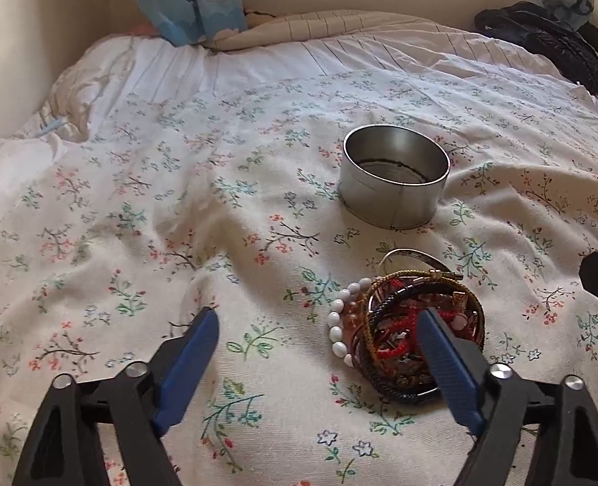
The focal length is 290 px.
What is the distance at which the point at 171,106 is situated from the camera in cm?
49.0

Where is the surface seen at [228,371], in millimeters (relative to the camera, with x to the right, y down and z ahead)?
(-38, 68, 140)

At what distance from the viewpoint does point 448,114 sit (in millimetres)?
327

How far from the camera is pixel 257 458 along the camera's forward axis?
0.351ft

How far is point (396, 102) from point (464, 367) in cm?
42.0

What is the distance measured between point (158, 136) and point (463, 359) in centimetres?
41.6

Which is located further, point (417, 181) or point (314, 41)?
point (314, 41)

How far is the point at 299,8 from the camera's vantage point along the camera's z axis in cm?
79.3

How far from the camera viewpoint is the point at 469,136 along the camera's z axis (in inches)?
11.22

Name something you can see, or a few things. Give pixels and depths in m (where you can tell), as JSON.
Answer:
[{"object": "flowered bedspread", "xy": [130, 234], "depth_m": 0.252}, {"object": "open round metal tin", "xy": [394, 182]}]

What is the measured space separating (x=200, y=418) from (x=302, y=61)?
0.691 meters

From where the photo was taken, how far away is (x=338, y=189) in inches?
10.86

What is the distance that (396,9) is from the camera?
2.571ft

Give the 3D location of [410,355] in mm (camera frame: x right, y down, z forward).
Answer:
(63, 64, 147)

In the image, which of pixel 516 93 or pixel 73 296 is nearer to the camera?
pixel 73 296

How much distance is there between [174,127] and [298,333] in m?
0.355

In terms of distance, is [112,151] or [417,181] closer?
[417,181]

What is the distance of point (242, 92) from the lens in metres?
0.474
